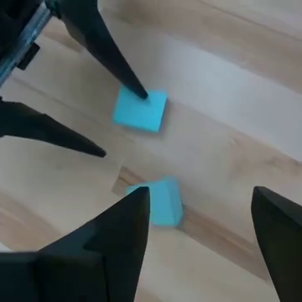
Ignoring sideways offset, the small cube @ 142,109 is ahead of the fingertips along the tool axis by 10.9 cm.
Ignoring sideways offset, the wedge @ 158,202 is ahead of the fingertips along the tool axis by 6.4 cm.
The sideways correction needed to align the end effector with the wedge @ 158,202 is 2.2 cm left.
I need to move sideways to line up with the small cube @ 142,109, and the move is 3.6 cm left.
